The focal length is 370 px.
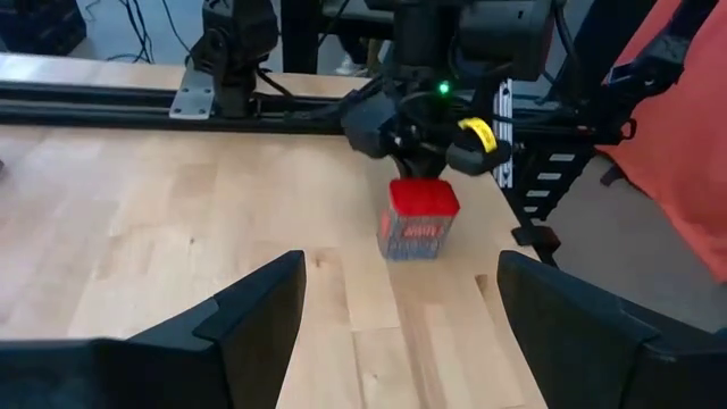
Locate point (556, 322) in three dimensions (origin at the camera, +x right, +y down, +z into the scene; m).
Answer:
(0.041, 0.024, 0.078)

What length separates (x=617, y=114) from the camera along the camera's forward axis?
1.968 ft

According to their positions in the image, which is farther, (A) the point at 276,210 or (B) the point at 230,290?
(A) the point at 276,210

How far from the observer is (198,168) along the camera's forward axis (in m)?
0.449

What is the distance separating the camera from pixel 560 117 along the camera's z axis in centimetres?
63.0

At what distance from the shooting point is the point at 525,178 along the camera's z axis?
650 millimetres

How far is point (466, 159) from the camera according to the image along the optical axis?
0.308 meters

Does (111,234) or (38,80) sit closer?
(111,234)

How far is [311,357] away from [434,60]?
10.88 inches

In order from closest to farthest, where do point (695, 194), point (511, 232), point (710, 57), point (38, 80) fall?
point (511, 232) < point (38, 80) < point (710, 57) < point (695, 194)

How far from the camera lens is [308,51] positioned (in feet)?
2.558

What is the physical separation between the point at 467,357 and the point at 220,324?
0.317 meters

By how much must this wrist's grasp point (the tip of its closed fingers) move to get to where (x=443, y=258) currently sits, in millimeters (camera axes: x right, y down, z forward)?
(76, 37, 300)

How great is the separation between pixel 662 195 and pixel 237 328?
7.497 feet

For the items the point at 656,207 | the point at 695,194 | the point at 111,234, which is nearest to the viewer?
the point at 111,234

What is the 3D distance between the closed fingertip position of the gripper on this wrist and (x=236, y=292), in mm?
50

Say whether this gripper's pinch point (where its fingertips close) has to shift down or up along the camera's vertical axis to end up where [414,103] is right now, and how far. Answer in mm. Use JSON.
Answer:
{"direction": "up", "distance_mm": 111}

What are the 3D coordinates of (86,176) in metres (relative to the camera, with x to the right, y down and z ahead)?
(-0.318, -0.036, 0.414)

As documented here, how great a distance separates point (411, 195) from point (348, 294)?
11.6 cm

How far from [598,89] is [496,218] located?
0.333 metres

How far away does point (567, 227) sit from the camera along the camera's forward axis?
1.655 meters

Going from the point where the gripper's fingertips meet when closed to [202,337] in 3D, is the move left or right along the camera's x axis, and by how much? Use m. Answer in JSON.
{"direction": "left", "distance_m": 0.037}

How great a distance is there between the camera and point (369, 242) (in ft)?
1.349

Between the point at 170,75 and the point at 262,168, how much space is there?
0.269 meters

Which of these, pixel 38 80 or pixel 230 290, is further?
pixel 38 80

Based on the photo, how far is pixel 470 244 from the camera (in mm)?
431

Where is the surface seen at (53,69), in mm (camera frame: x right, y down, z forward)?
(-468, -207, 545)
